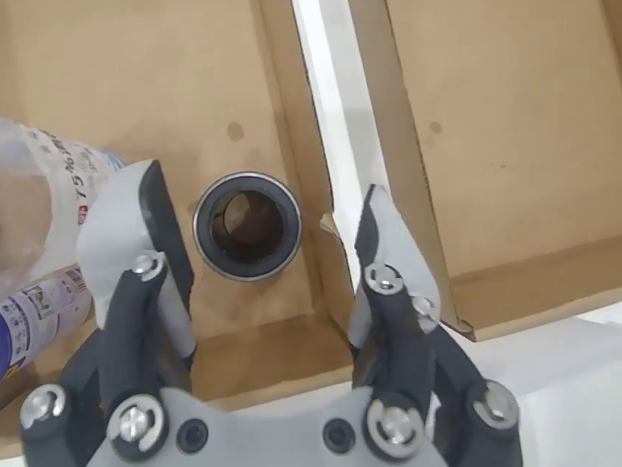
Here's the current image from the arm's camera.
The black sleeve lies at roughly 23.0cm from the camera.
